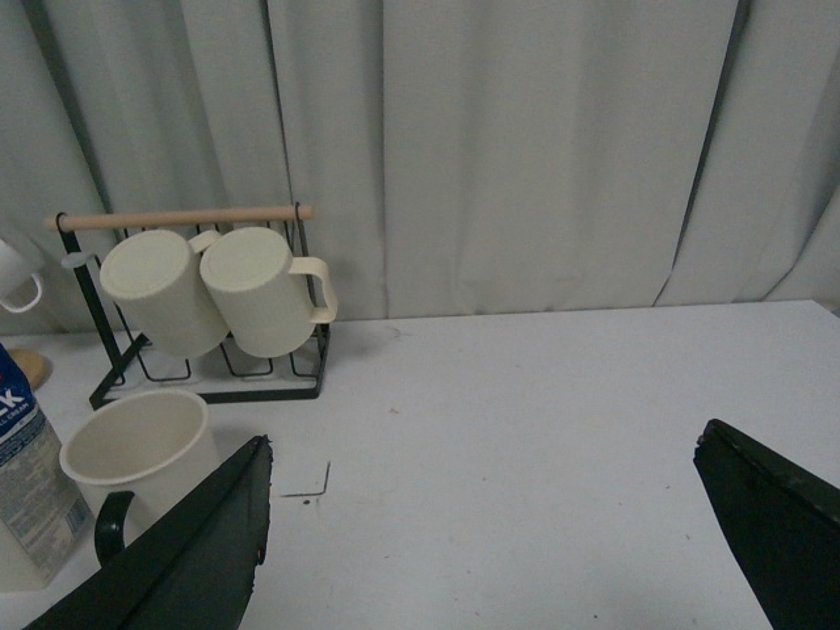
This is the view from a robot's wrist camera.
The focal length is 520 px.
(1) How wide is the cup at 252,274, for grasping purposes? Give it in centimeters. Number only.
Solution: 9.4
(2) From the camera, how far is the cup at 252,274? Give it in centimeters. Number only.
Solution: 42.5
